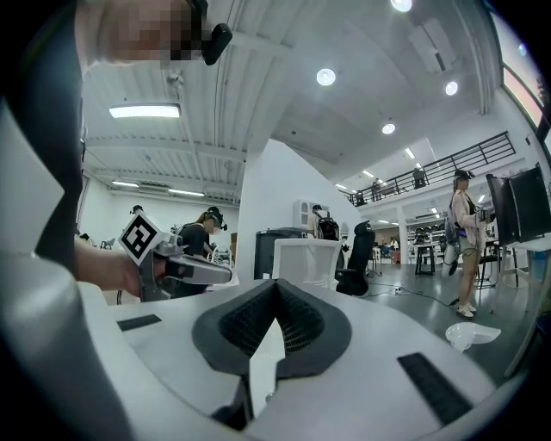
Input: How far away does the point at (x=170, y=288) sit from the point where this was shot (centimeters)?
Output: 17.8 cm
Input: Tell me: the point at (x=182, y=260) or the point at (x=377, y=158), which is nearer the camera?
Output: The point at (x=182, y=260)
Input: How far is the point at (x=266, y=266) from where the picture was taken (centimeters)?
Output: 152.4 cm
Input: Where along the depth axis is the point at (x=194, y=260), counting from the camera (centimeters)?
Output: 20.3 cm
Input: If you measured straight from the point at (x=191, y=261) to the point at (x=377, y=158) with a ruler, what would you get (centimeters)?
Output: 677.1 cm
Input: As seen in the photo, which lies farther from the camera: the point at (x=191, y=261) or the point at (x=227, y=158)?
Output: The point at (x=227, y=158)
